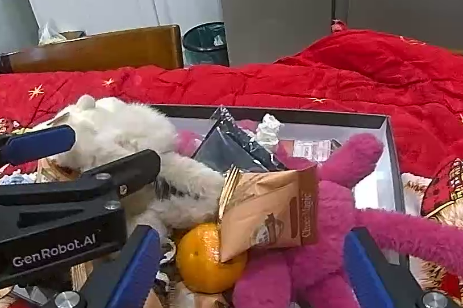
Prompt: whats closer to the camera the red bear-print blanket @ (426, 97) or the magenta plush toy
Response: magenta plush toy

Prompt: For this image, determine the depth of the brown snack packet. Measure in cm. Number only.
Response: 15.7

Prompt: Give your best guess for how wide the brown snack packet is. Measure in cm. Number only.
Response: 5.0

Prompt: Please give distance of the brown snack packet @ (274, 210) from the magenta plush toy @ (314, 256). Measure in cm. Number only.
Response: 4.7

